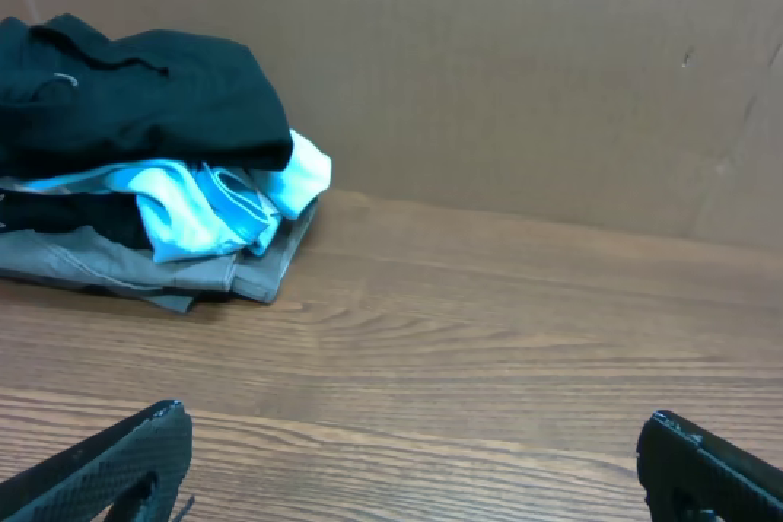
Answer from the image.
Before grasping the black fabric at (6, 210), should you move the gripper right?
No.

The gripper should point straight at the dark cloth at (88, 101). How far must it move in each in-plane direction in millimeters?
223 to the left, 30 up

How far does the hand have to reach forward to get level with the dark cloth at (88, 101) in millimeters?
259

if the hand moves 370 mm straight ahead, does it still fall short of the black fabric at (6, 210)
No.

